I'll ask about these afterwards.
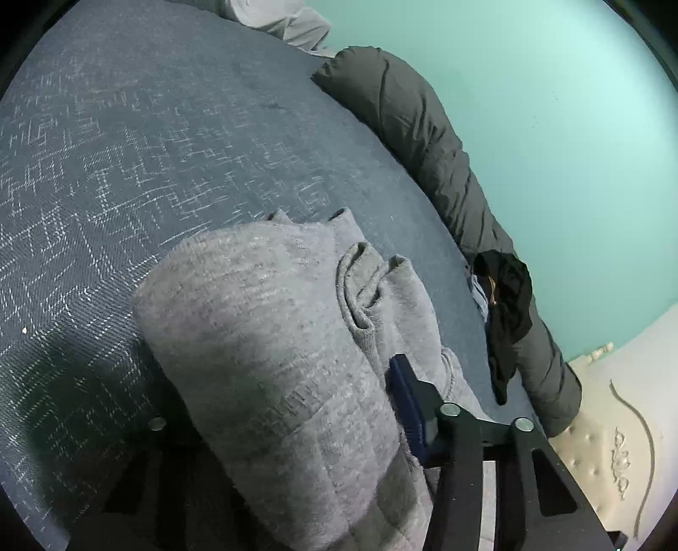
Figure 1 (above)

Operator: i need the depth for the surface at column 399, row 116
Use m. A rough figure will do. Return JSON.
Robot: {"answer_m": 0.53}
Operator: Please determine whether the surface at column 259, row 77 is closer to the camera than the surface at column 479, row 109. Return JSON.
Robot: {"answer": true}
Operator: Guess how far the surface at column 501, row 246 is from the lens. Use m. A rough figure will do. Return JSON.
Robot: {"answer_m": 0.72}
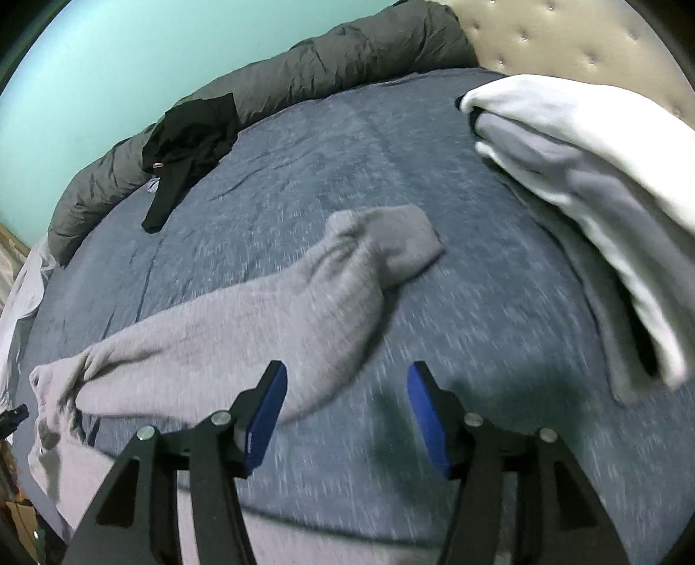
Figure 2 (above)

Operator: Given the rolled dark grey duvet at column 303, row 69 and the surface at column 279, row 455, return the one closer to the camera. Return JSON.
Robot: {"answer": "surface at column 279, row 455"}
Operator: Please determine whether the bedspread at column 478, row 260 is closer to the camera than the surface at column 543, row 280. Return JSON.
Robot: {"answer": false}
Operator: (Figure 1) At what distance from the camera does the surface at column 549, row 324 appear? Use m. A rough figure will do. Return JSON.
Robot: {"answer_m": 0.97}
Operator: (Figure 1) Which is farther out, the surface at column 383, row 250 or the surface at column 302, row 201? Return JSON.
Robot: {"answer": "surface at column 383, row 250"}
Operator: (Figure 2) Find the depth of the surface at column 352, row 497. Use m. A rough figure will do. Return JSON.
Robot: {"answer_m": 0.14}
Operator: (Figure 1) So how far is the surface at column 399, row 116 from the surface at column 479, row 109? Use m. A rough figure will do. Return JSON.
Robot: {"answer_m": 0.51}
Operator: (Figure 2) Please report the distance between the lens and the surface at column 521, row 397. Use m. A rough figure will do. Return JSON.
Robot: {"answer_m": 0.14}
